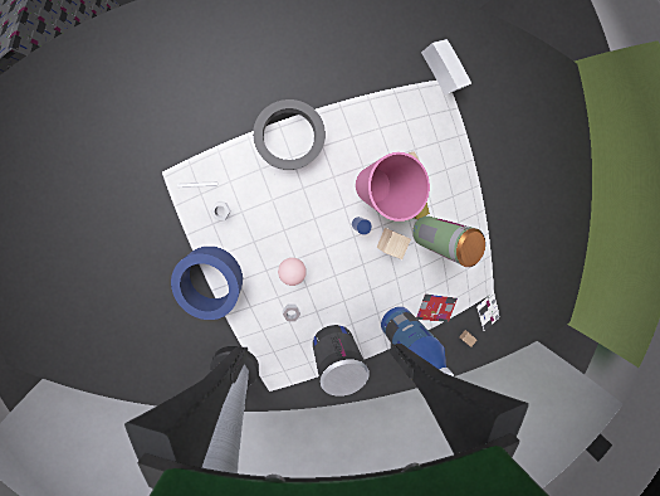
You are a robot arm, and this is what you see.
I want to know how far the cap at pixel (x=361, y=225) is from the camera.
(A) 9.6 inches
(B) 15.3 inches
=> B
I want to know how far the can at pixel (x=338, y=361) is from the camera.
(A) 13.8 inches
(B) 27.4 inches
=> A
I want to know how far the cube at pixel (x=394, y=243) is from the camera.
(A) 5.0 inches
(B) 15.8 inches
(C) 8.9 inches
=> B
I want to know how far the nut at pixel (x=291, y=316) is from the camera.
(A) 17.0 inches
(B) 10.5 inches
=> A
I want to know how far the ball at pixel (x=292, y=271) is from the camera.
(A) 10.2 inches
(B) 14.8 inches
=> B
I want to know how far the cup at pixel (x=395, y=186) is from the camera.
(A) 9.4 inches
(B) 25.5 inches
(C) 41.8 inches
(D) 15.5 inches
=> D
